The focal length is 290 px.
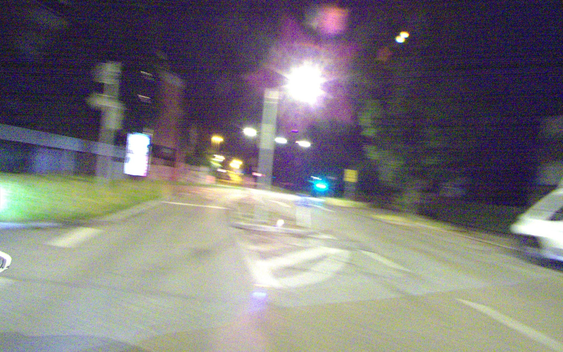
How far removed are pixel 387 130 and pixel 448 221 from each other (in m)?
6.72

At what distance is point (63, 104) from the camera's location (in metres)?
14.5

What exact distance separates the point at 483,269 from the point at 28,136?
30168 millimetres

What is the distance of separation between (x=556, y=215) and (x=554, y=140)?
17.9m

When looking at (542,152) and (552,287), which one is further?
(542,152)

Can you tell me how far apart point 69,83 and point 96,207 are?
43.6 ft

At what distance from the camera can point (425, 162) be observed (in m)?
14.3

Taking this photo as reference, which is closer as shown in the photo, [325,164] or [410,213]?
[410,213]

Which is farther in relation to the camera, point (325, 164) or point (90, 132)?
point (325, 164)

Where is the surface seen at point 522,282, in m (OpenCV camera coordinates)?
(4.88, 1.93, 5.89)

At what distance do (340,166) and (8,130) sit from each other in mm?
52211

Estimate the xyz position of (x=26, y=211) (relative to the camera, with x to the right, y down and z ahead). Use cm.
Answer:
(-535, 54, 604)

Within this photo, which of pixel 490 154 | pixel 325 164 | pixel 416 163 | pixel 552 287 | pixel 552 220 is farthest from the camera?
pixel 325 164

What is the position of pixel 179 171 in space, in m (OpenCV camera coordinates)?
(-12.83, -1.49, 36.04)

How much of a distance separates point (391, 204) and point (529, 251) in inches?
652

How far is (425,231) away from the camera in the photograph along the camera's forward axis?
13140 millimetres

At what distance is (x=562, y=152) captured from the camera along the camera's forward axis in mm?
18712

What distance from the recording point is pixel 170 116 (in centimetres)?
3914

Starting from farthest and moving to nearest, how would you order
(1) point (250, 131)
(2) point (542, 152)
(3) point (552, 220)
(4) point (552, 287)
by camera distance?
(1) point (250, 131) > (2) point (542, 152) > (3) point (552, 220) > (4) point (552, 287)

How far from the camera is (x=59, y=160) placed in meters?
27.9

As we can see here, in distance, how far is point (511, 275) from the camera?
6401mm

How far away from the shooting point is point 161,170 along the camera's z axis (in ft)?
112

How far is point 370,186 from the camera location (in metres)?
31.3
